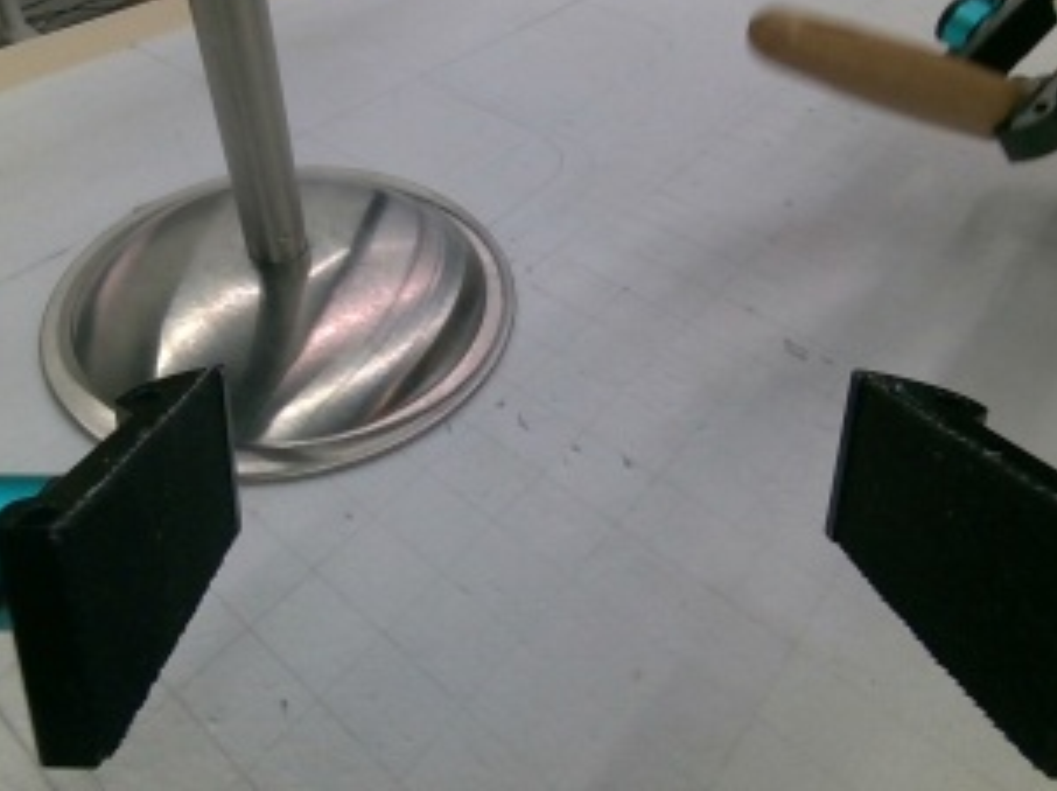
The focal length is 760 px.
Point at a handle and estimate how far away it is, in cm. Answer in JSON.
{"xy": [883, 71], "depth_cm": 21.7}
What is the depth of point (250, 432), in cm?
20.5
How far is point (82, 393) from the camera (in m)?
0.214
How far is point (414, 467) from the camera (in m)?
0.204
